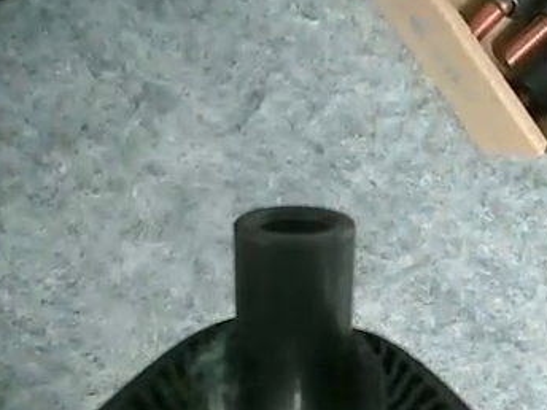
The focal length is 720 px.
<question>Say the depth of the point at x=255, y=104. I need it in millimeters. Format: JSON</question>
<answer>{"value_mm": 278}</answer>
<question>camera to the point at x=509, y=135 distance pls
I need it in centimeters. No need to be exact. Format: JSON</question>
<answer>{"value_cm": 25}</answer>
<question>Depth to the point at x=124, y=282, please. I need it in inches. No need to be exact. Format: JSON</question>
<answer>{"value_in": 11}</answer>
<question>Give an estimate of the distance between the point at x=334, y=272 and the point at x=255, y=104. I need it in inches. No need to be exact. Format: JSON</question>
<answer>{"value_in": 7}</answer>
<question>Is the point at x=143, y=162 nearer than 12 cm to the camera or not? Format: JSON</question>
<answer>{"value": false}</answer>
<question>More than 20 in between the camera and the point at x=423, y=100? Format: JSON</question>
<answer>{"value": false}</answer>
